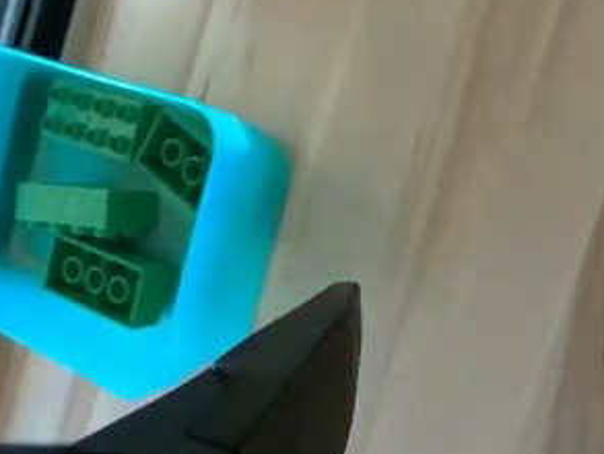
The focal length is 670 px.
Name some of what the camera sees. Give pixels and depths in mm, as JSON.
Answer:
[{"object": "teal bin", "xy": [93, 217], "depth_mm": 366}]

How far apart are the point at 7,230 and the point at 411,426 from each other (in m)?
0.268

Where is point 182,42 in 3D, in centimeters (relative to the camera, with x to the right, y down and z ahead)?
(-6.1, -9.8, 37.3)

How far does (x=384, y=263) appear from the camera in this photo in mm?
308

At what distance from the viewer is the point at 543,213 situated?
0.268 metres

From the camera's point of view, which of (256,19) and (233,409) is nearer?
(233,409)

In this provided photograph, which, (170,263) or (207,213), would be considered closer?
(207,213)

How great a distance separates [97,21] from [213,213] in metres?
0.181

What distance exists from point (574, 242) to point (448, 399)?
89 millimetres

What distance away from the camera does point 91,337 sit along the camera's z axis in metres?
0.347

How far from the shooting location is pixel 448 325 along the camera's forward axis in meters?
0.291

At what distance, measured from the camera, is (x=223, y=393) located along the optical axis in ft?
0.235

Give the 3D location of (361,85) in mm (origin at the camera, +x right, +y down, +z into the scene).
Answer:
(29, -67, 315)

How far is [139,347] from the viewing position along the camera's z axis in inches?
13.49

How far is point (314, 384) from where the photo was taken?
8.1 cm

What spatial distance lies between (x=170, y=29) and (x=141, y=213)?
9.9 centimetres

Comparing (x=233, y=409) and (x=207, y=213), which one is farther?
(x=207, y=213)

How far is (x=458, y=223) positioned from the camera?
288mm
